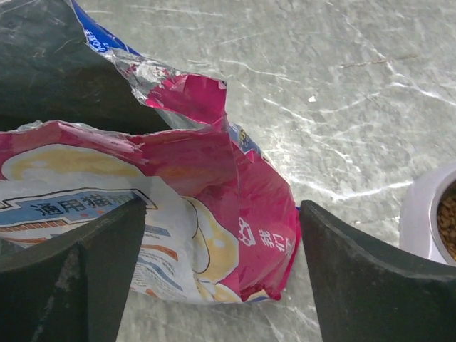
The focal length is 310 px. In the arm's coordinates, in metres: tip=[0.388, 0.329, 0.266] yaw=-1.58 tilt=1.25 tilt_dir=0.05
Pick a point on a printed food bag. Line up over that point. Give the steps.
Printed food bag: at (21, 67)
Going straight down, the gripper lands at: (220, 208)
Offset right in the image ≈ -0.064 m
Offset up in the image ≈ 0.041 m
Image right, in the arm's axes = (cos(yaw), sin(yaw)) = (cos(-1.58), sin(-1.58)) = (-0.009, -1.000)
Image up, in the arm's axes = (-sin(yaw), cos(yaw)) = (1.000, -0.009)
Move = offset right * image right + offset up * image up = -0.064 * (-0.009, -1.000) + 0.041 * (1.000, -0.009) = (0.042, 0.064) m
Goal = tip + move = (0.388, 0.329) + (0.042, 0.064) = (0.430, 0.393) m
Length of the move = sqrt(0.042^2 + 0.064^2) = 0.077 m
Lined up already (within 0.02 m)? 0.077 >= 0.02, so no
